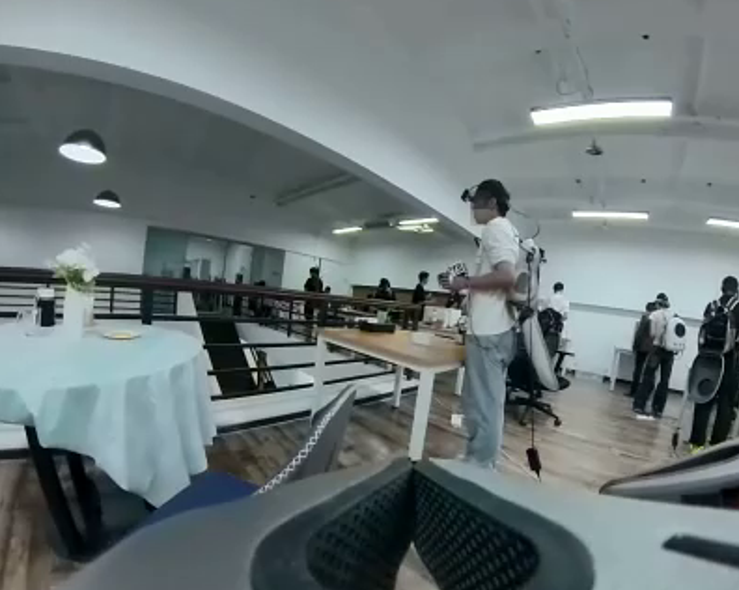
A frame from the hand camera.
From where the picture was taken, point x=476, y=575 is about 5.5 centimeters away.
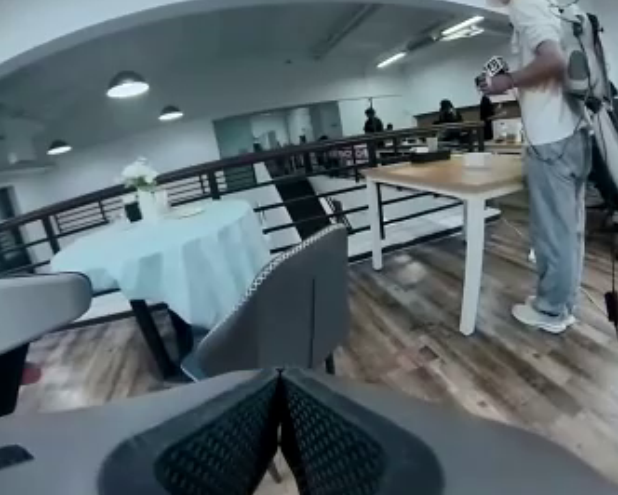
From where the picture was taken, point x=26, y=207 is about 414.8 centimeters away.
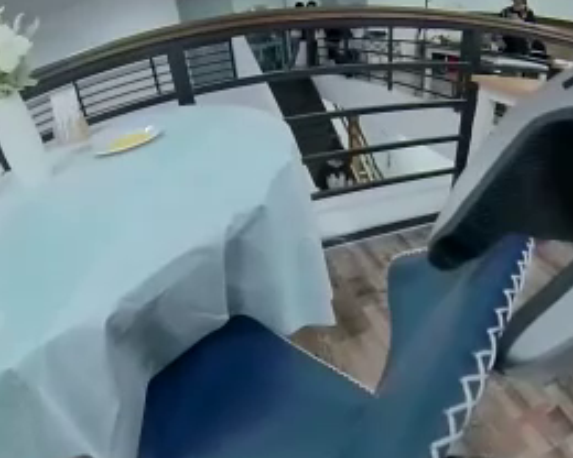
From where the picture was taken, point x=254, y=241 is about 39.1 centimeters away.
